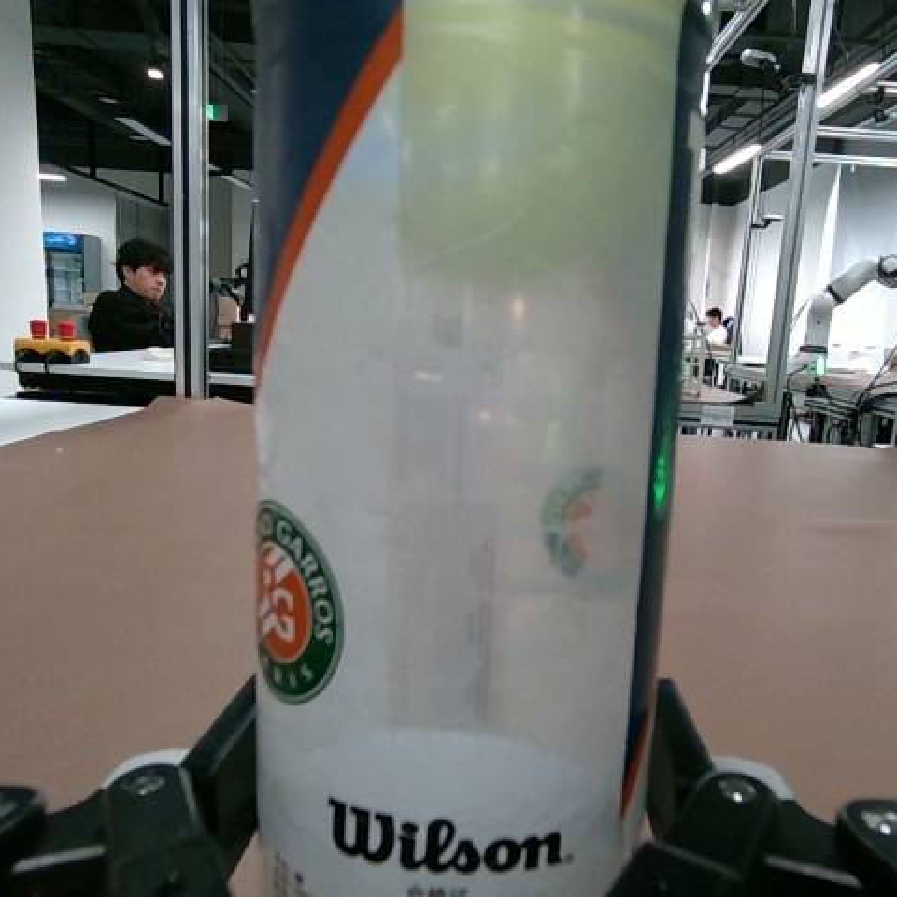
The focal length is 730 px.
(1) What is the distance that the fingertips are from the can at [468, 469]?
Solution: 94 mm
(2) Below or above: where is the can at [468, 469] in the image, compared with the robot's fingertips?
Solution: above
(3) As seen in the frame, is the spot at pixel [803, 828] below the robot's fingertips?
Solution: yes
